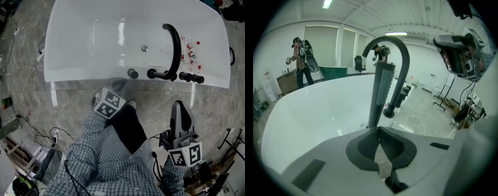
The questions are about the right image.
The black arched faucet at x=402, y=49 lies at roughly 14 centimeters from the camera.
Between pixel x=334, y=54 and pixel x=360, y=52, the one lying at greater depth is pixel x=360, y=52.
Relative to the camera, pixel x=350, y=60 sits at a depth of 286 centimeters.
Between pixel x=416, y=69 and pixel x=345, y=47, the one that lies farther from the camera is pixel x=416, y=69.
